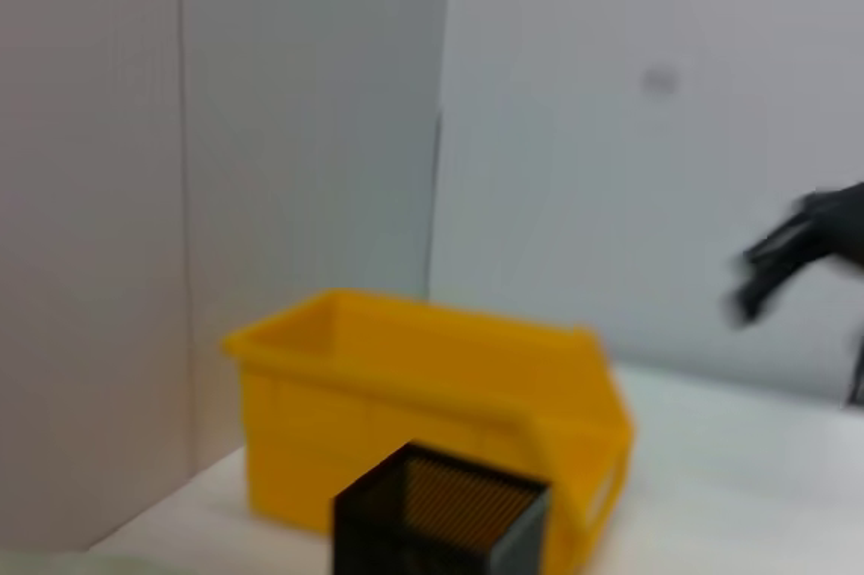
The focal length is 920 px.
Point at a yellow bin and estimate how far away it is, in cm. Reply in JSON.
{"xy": [354, 374], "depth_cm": 49.4}
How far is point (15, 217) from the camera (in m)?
0.436
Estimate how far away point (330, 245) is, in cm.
73.1
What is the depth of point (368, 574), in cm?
38.0
